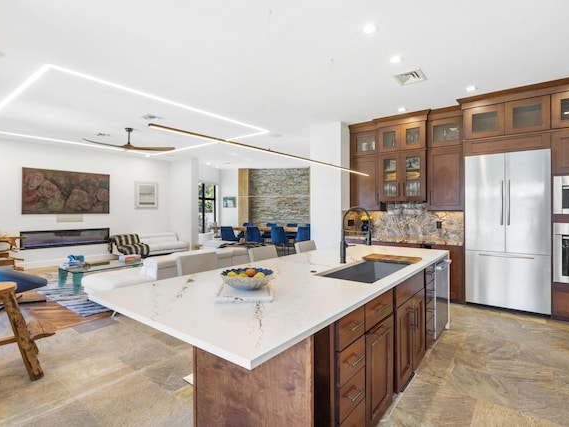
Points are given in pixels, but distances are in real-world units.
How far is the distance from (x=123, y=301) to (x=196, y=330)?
575mm

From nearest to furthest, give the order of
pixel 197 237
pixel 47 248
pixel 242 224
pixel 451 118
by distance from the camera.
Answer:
pixel 451 118, pixel 47 248, pixel 197 237, pixel 242 224

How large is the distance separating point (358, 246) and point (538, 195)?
2.22m

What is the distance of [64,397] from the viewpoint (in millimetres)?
2223

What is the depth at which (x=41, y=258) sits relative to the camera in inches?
282

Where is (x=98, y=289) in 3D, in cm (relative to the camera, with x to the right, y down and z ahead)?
(-222, 91, 382)

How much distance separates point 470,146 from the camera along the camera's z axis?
173 inches

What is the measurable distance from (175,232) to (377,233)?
638cm

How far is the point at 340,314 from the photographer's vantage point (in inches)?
57.5

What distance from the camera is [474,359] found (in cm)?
285

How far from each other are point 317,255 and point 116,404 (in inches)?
77.9

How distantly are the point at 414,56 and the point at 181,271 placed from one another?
3.05m

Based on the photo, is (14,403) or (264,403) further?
(14,403)

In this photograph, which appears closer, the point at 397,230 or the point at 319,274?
the point at 319,274

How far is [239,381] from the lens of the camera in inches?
58.7

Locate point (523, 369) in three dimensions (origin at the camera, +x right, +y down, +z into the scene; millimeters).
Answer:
(1950, 1274, 2686)

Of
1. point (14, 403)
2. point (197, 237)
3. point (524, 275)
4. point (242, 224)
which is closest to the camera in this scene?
point (14, 403)

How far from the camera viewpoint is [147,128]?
593 cm

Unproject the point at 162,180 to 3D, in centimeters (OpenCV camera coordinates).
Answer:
(-368, -99, 968)

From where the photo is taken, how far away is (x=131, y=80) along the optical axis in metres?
3.77

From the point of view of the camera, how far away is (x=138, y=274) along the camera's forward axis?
3983 millimetres

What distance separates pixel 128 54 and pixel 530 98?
4.62 meters

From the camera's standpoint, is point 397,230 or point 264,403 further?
point 397,230
